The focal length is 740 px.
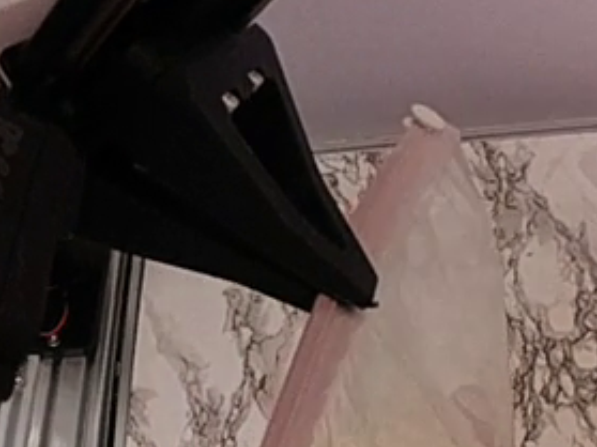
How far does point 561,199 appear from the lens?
0.695m

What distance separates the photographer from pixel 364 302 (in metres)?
0.186

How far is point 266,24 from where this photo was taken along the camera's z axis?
757 mm

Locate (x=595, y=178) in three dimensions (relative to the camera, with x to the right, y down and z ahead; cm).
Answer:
(25.7, -3.8, 60.2)

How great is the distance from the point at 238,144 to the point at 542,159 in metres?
0.643

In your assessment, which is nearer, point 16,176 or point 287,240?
point 16,176

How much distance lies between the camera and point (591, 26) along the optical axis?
0.775 m

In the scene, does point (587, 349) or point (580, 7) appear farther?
point (580, 7)

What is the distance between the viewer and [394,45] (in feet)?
2.560

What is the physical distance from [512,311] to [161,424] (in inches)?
11.79

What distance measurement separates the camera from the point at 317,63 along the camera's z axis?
0.787 meters

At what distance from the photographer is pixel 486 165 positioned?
74.2 centimetres

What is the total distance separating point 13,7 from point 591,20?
0.766 metres

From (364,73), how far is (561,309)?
13.72 inches

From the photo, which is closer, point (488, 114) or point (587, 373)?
point (587, 373)

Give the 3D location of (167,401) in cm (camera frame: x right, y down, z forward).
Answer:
(-10.3, 13.9, 56.2)

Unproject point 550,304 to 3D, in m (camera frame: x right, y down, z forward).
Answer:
(0.214, 0.070, 0.600)

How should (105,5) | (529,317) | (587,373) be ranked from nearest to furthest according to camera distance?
(105,5), (587,373), (529,317)

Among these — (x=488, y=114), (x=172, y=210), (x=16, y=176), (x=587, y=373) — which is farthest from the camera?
(x=488, y=114)

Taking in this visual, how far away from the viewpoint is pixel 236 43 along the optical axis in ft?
0.590

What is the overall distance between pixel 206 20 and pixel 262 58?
24 millimetres

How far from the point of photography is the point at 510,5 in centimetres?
75.5

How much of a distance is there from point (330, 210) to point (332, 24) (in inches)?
23.81
